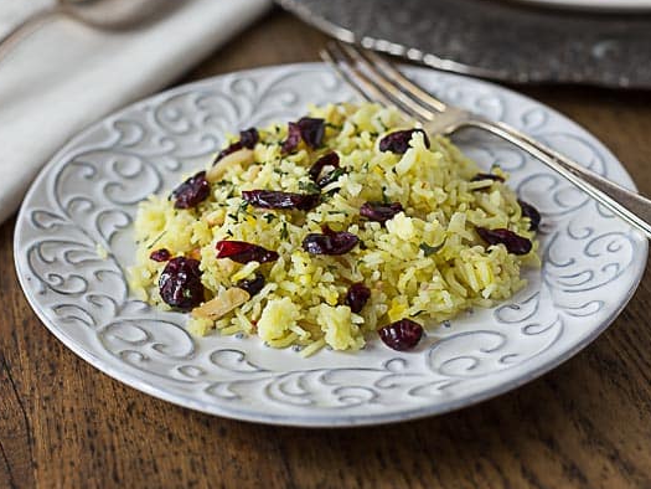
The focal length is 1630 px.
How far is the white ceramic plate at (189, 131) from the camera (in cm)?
52.2
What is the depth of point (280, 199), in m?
0.521
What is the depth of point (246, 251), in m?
0.510
